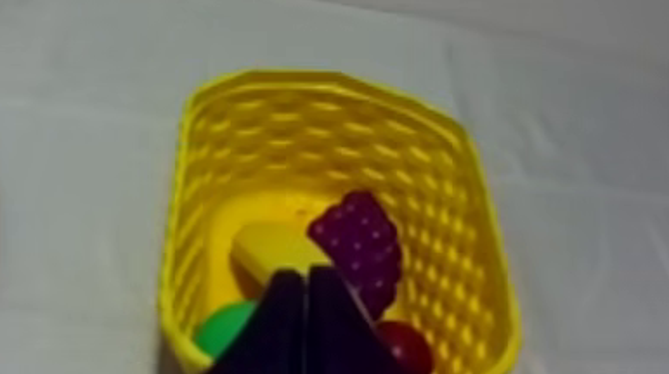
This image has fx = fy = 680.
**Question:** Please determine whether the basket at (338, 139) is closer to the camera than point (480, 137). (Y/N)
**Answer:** Y

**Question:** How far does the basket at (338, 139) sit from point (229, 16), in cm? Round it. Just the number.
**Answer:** 22

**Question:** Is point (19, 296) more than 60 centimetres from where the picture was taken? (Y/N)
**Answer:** N

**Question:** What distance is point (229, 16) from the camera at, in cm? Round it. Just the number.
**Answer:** 60

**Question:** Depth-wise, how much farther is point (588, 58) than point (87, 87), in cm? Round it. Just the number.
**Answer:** 20

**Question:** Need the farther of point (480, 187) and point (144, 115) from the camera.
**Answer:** point (144, 115)

